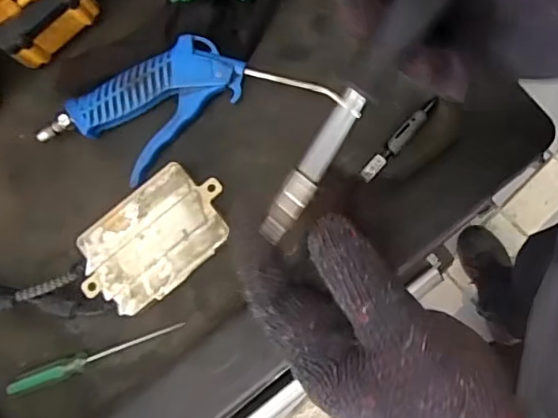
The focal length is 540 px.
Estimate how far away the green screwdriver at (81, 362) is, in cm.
37.3
